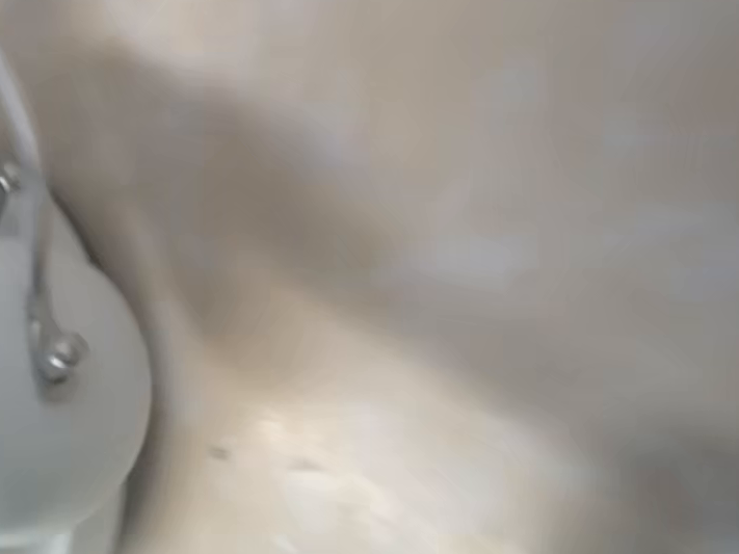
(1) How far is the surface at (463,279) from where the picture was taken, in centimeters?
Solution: 11.7 centimeters
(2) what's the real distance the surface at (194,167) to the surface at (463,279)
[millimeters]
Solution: 55 millimeters
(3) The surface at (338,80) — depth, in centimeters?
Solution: 12.0 centimeters
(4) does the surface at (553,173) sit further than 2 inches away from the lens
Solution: yes
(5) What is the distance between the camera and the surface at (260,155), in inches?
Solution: 5.1 inches
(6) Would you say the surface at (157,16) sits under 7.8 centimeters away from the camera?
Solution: no
